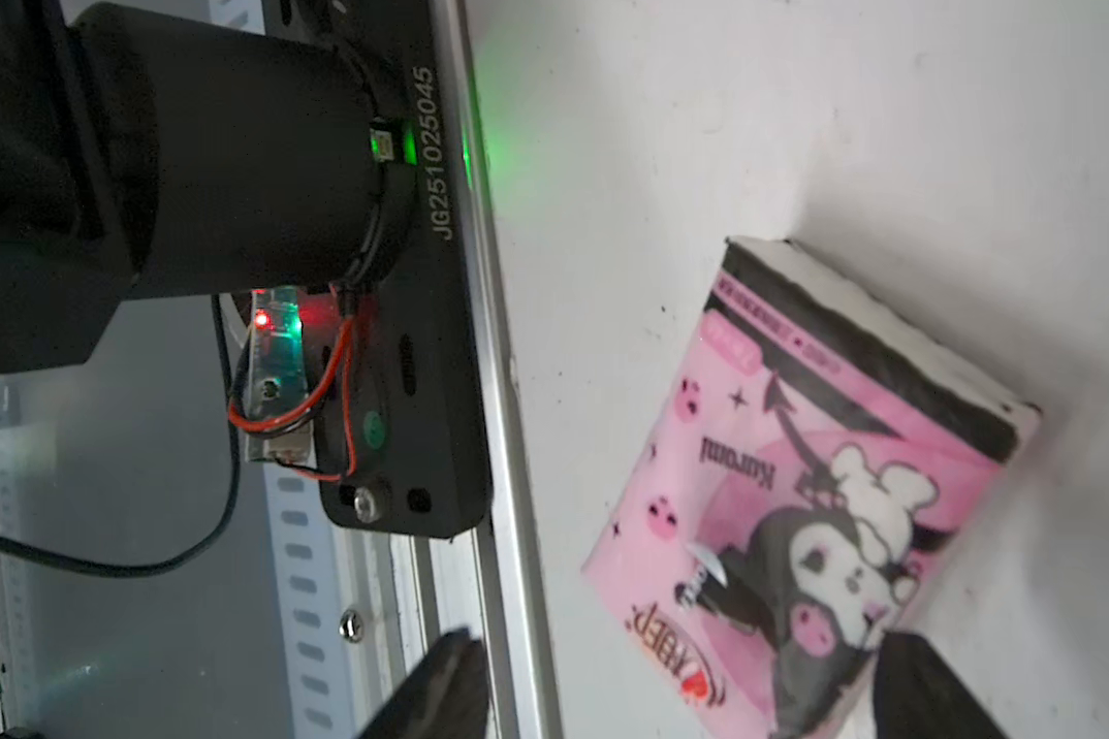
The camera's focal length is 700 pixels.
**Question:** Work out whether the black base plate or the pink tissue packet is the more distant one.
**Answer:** The black base plate.

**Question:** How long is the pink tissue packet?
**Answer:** 7 cm.

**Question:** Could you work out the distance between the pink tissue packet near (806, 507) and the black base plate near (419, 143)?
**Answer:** 13 cm.

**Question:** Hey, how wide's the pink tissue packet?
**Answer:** 5 cm.

